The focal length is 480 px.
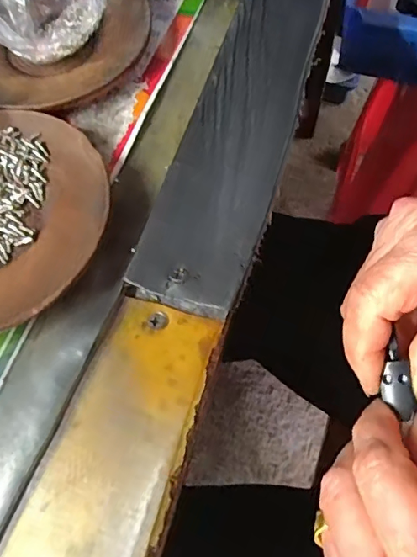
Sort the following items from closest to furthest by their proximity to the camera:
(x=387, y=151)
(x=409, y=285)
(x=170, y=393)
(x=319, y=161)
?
(x=409, y=285) < (x=170, y=393) < (x=387, y=151) < (x=319, y=161)

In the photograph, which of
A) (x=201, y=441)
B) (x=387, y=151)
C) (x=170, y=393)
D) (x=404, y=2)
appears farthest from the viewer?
(x=201, y=441)

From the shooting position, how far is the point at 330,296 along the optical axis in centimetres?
44.7

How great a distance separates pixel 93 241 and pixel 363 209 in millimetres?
486

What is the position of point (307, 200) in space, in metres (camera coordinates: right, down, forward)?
(0.197, -0.155, 0.940)

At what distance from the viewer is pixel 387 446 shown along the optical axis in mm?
167

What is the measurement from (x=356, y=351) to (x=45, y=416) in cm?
12.4

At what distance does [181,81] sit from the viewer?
0.859 feet

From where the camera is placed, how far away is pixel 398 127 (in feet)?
1.800

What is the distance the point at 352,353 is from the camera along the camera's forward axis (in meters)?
0.193

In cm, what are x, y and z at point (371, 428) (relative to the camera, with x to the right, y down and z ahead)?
(5.9, 5.4, 17.8)

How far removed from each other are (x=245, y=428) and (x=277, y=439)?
0.054 m

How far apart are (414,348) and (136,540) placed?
0.408ft

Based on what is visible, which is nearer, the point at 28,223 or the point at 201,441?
the point at 28,223

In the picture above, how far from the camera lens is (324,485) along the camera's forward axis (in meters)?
0.183

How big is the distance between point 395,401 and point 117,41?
0.762ft

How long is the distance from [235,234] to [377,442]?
100 mm

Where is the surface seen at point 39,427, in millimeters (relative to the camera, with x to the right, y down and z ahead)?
(-65, 57, 193)

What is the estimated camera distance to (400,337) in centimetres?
19.9

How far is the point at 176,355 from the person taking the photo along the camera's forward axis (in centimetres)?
20.4

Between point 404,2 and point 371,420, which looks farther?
point 404,2

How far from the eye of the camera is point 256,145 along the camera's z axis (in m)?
0.235
